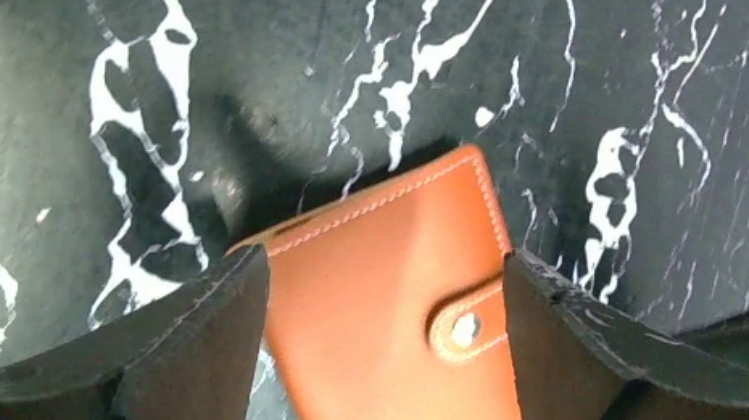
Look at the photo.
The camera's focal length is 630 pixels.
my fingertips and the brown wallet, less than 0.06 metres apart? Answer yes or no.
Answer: Yes
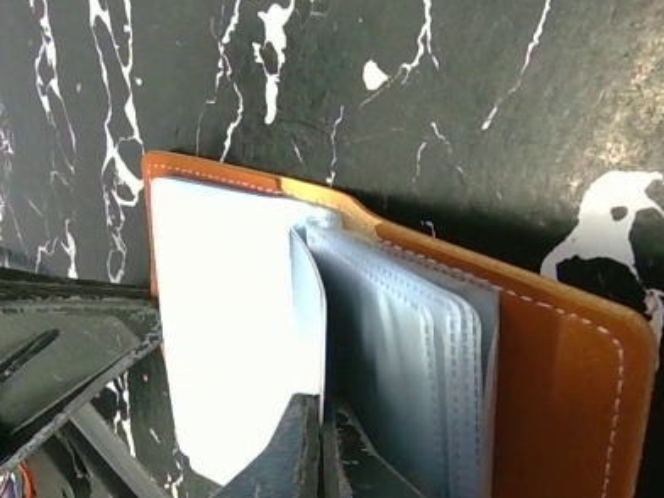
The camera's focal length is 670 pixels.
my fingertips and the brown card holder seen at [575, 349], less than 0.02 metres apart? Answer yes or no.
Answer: No
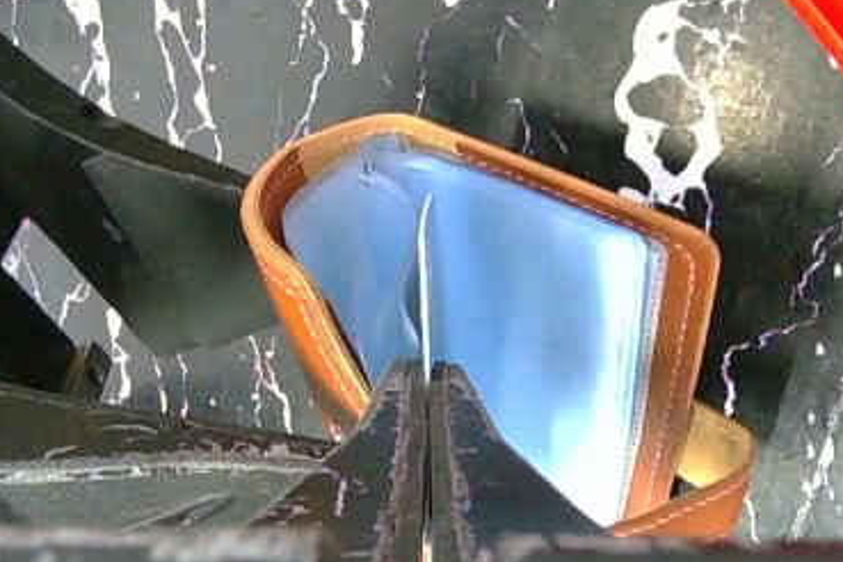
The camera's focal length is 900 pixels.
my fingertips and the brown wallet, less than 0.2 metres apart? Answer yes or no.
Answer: Yes
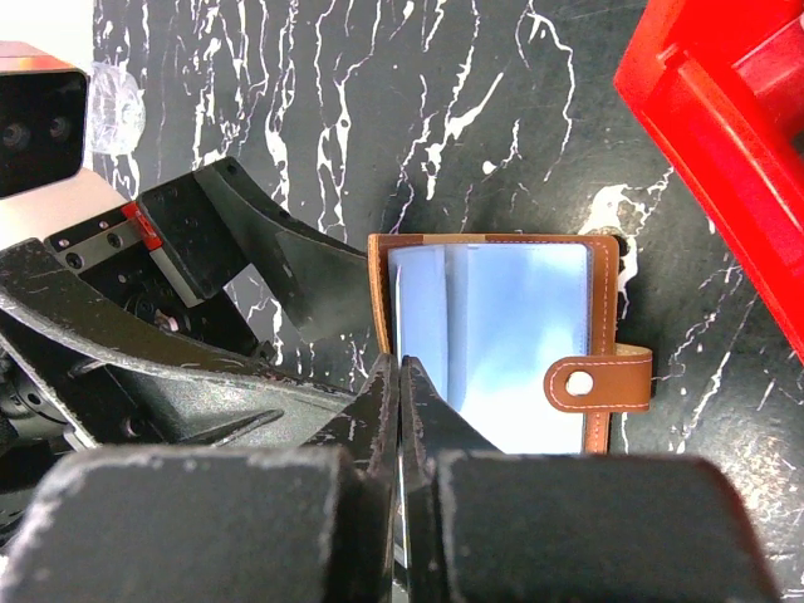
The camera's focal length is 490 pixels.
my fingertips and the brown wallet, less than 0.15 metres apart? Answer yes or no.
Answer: Yes
